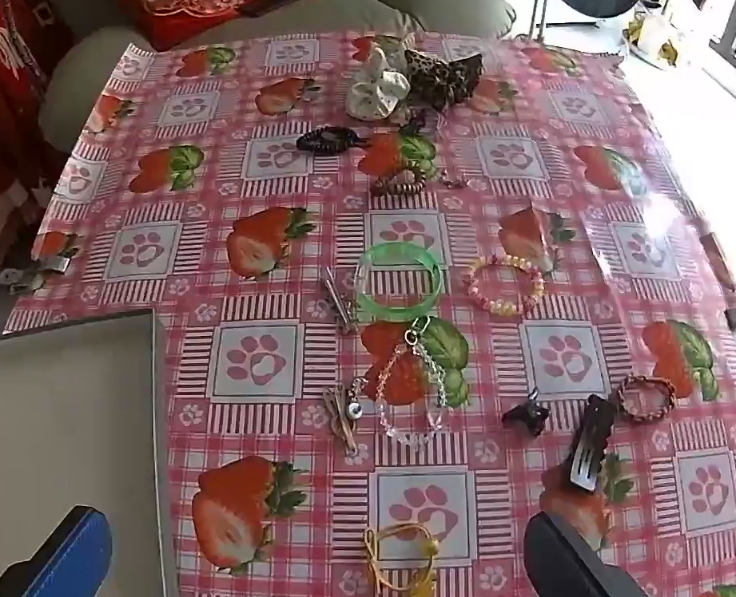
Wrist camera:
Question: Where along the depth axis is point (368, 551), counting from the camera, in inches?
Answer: Roughly 12.0 in.

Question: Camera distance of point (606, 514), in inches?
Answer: Roughly 12.4 in.

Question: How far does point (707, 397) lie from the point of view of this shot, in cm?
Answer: Roughly 37.0 cm.

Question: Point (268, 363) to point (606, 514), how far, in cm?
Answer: Roughly 29.2 cm.

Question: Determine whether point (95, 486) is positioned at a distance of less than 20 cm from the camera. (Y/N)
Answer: N.

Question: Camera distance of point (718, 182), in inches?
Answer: Roughly 56.0 in.

